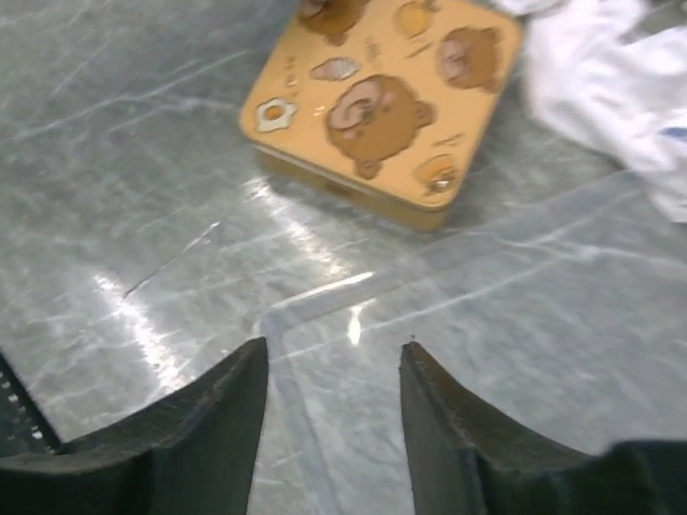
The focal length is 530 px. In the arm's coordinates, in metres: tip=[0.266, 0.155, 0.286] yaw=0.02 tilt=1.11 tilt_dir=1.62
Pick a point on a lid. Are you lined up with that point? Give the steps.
Lid: pixel (380, 83)
Spot straight below the gripper: (366, 391)
Gap right in the picture ≈ 0.014 m
Gap up in the picture ≈ 0.239 m
Picture right, in the arm's axes = (cos(yaw), sin(yaw)) = (cos(0.02), sin(0.02)) = (1.000, 0.020)
Picture up, in the arm's axes = (-sin(yaw), cos(yaw)) = (-0.020, 1.000)
Move = gap right × picture right + gap up × picture up = 0.014 × (1.000, 0.020) + 0.239 × (-0.020, 1.000) = (0.009, 0.239) m
Goal = tip + move = (0.266, 0.155) + (0.009, 0.239) = (0.275, 0.394) m
Distance to move = √(0.009² + 0.239²) = 0.239 m
Lined up (within 0.02 m)? 0.239 ≥ 0.02, so no
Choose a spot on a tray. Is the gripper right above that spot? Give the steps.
Tray: pixel (599, 319)
Spot straight below the gripper: (366, 391)
Gap right in the picture ≈ 0.191 m
Gap up in the picture ≈ 0.058 m
Picture right, in the arm's axes = (cos(yaw), sin(yaw)) = (cos(0.02), sin(0.02)) = (1.000, 0.020)
Picture up, in the arm's axes = (-sin(yaw), cos(yaw)) = (-0.020, 1.000)
Move = gap right × picture right + gap up × picture up = 0.191 × (1.000, 0.020) + 0.058 × (-0.020, 1.000) = (0.190, 0.062) m
Goal = tip + move = (0.266, 0.155) + (0.190, 0.062) = (0.456, 0.217) m
Distance to move = √(0.190² + 0.062²) = 0.200 m
Lined up (within 0.02 m)? 0.200 ≥ 0.02, so no
